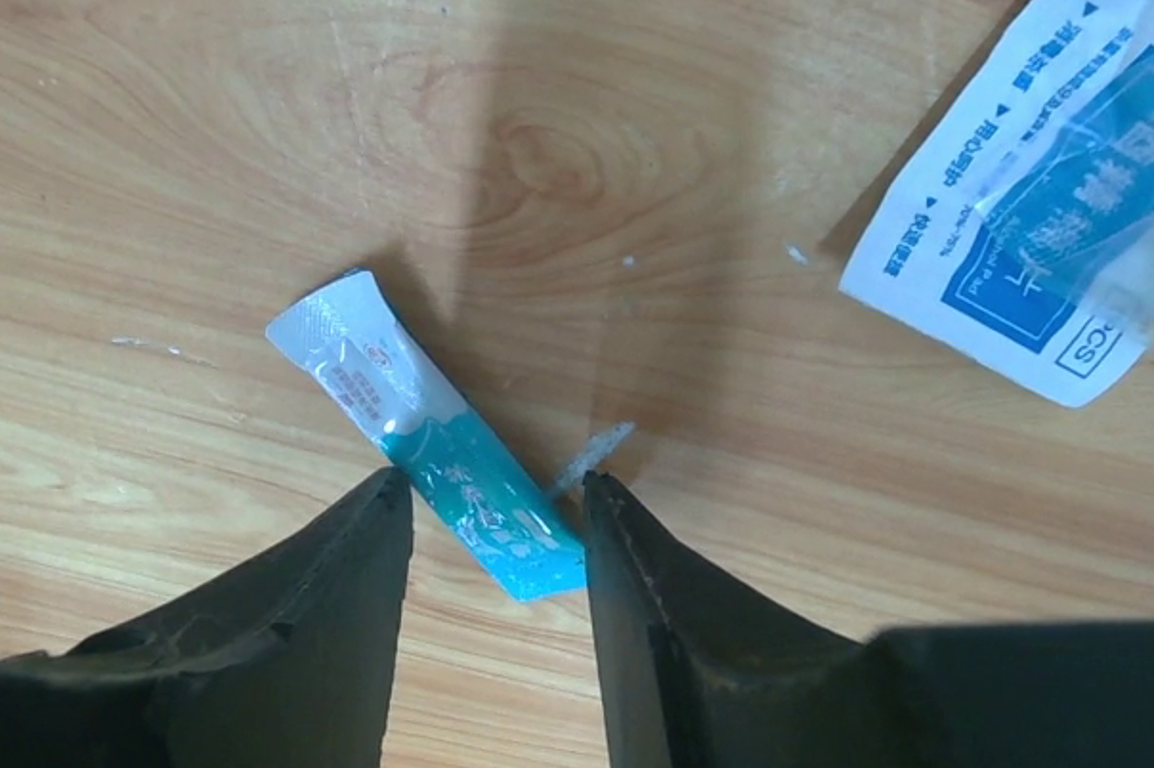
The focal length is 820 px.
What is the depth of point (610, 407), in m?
0.14
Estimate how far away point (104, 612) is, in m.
0.19
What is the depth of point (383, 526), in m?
0.12
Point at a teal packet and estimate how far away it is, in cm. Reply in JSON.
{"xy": [341, 337], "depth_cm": 13.3}
